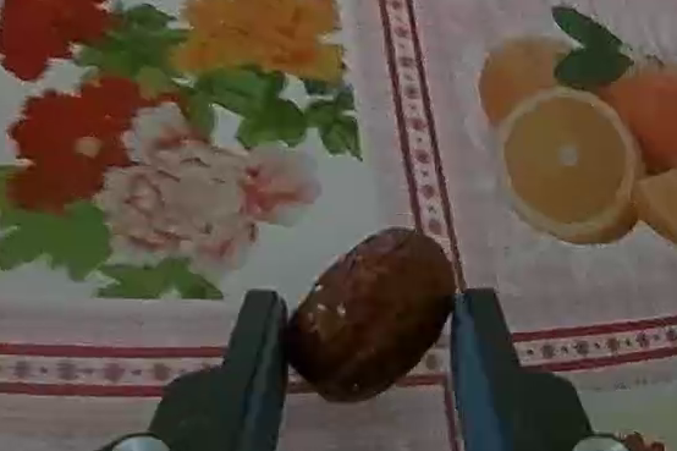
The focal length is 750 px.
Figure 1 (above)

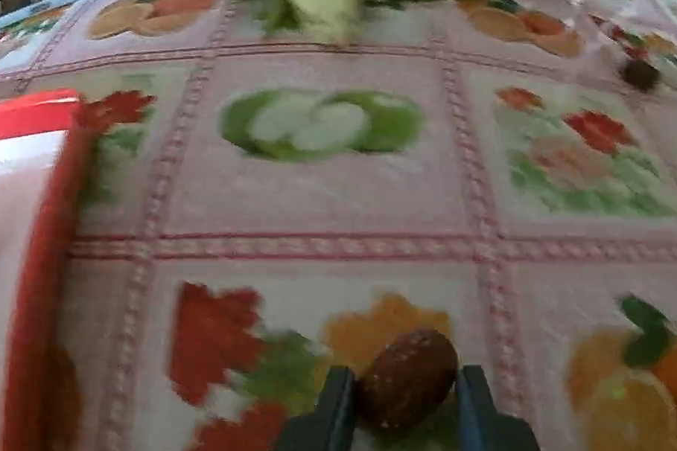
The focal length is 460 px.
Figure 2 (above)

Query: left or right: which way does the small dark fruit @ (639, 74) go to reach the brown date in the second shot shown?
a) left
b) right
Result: a
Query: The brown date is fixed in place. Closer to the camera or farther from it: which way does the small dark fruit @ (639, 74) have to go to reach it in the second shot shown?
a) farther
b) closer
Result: b
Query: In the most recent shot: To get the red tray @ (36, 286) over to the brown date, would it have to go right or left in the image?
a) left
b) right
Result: b
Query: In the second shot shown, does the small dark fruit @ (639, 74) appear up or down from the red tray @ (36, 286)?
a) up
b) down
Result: a
